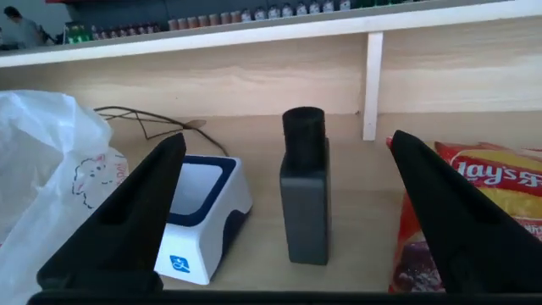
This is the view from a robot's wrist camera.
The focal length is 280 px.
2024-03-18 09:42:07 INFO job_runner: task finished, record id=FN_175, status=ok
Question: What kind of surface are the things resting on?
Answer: They are resting on a light-coloured wooden surface, with a raised shelf behind it.

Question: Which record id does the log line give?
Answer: The record id is FN_175.

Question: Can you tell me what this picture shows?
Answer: A gripper's two black fingers frame a black object with a rounded top on a wooden counter, with a white and dark blue device and a plastic bag to the left, a red snack bag to the right, and a row of small bottles or jars on a shelf above.

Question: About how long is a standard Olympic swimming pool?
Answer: An Olympic swimming pool is 50 metres long.

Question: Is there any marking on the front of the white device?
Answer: Yes, there is a small blue square symbol on its front.

Question: Which is the more distant of the spot at column 480, row 135 and the bottle @ column 306, row 199?
Answer: The spot at column 480, row 135 is deeper.

